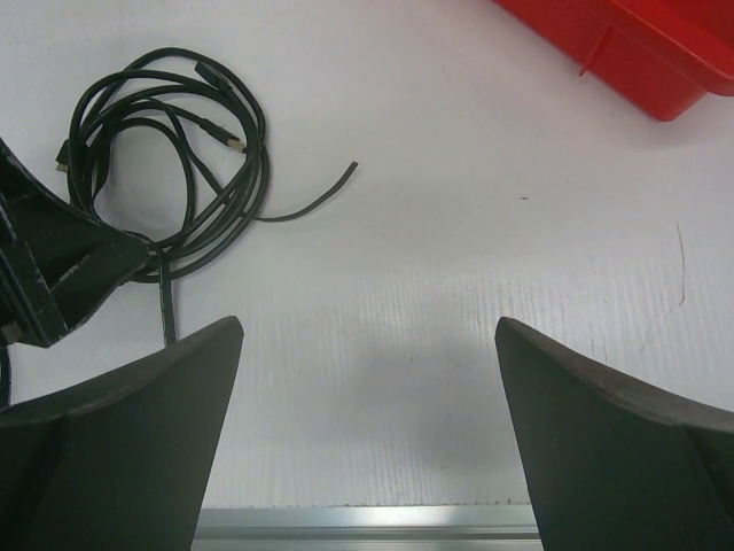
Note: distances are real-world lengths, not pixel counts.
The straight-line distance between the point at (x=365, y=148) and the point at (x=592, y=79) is 6 inches.
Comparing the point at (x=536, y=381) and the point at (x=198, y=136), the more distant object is the point at (x=198, y=136).
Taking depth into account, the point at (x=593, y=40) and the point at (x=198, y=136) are 10 inches apart.
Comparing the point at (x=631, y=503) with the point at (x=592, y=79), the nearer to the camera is the point at (x=631, y=503).
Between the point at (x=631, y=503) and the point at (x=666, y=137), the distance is 11 inches.
